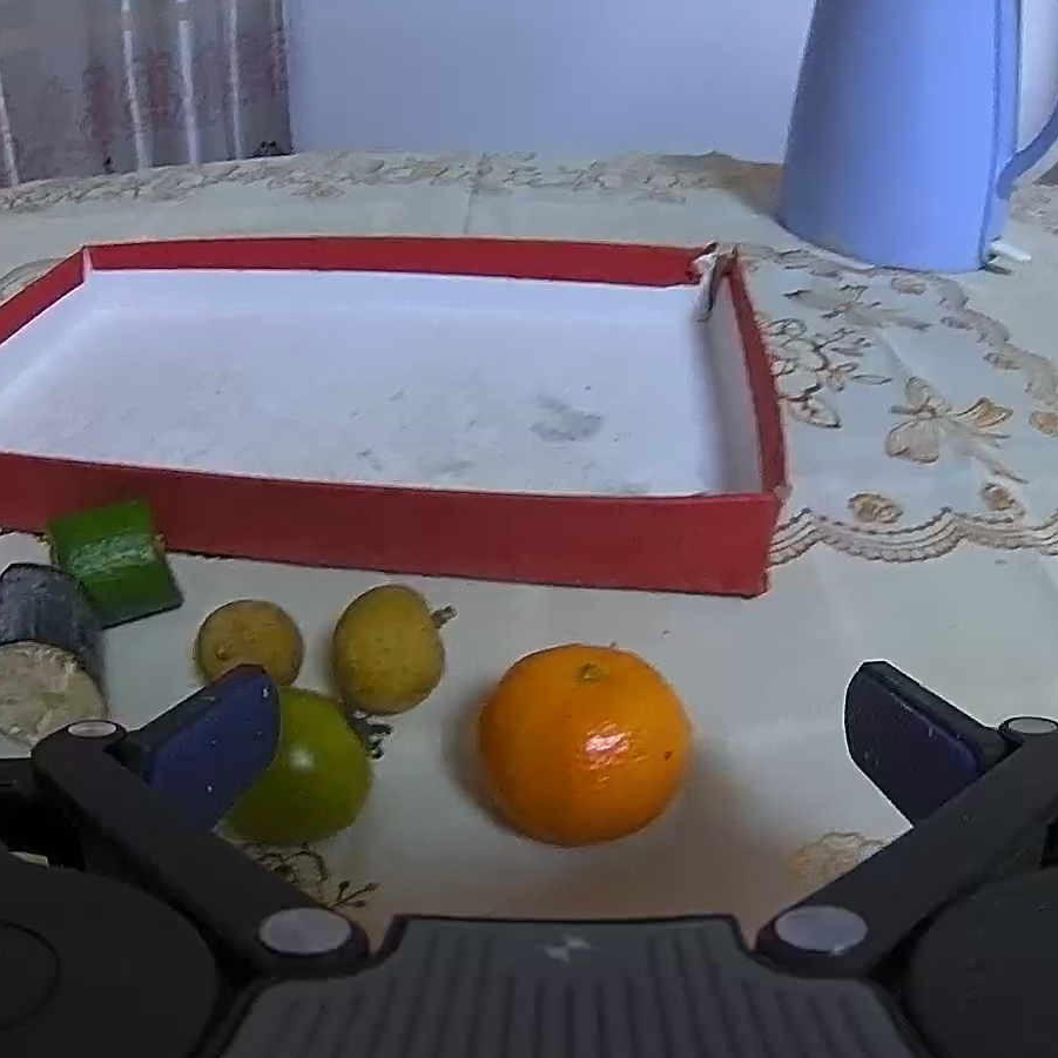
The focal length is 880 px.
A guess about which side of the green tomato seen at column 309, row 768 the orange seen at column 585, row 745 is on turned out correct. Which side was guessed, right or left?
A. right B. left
A.
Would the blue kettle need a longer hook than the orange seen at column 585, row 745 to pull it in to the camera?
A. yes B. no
A.
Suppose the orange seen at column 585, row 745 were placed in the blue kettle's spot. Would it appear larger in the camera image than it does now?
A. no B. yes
A.
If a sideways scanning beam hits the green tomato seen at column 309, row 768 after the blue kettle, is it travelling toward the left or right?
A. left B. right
A.
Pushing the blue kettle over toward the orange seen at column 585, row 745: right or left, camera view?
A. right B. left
B.
